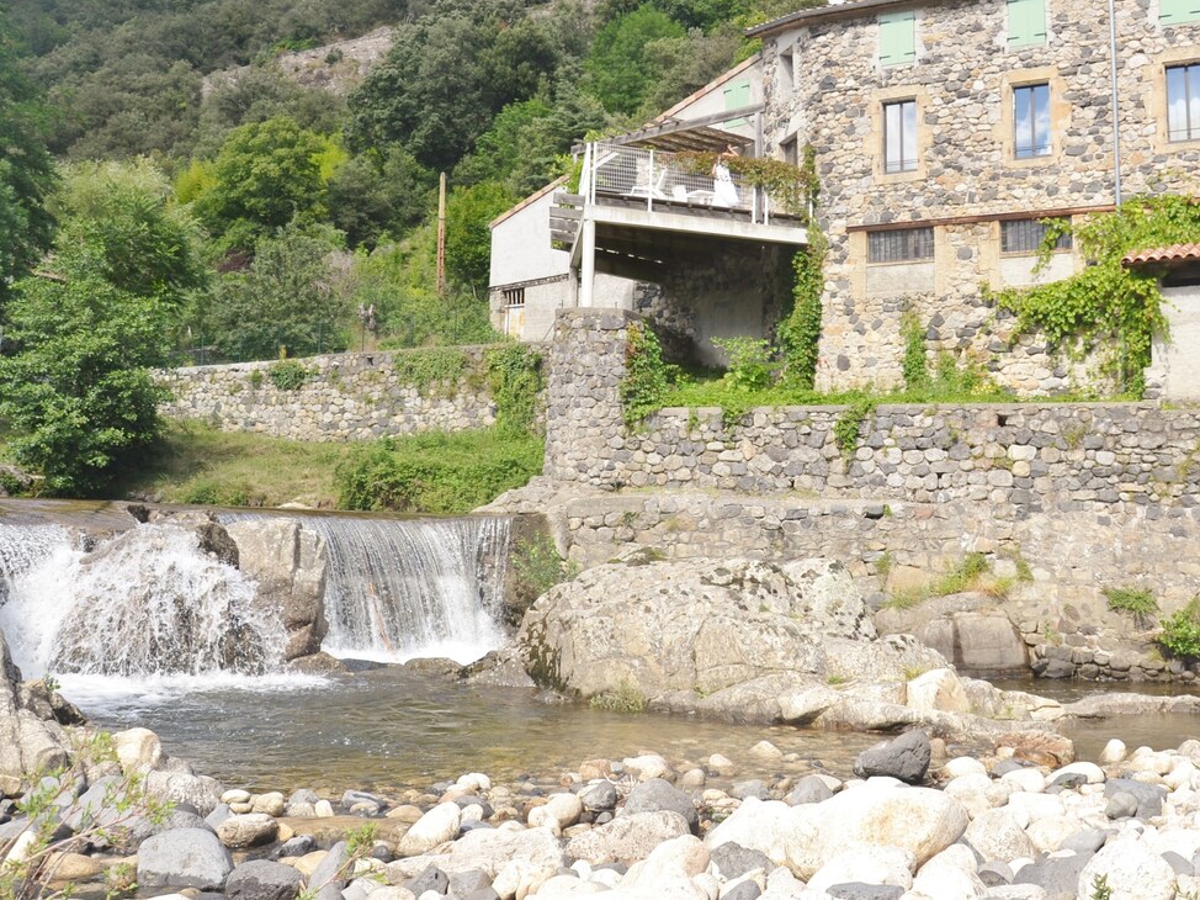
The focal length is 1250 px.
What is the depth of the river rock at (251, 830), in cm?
793.4
